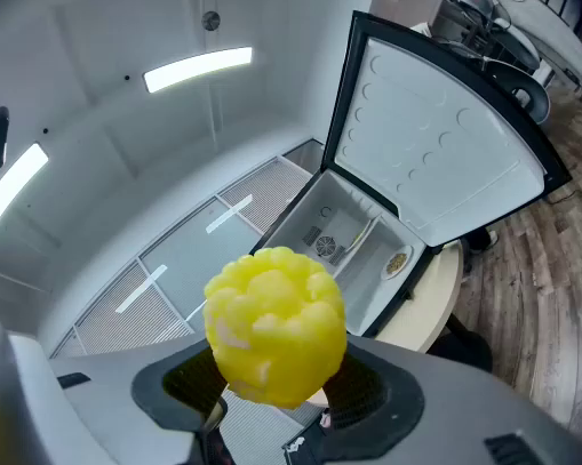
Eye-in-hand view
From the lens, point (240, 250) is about 1.6 meters away.
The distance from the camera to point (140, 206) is 1.7 meters.
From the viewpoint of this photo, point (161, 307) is 1.2 meters away.
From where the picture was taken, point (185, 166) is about 2.1 meters away.
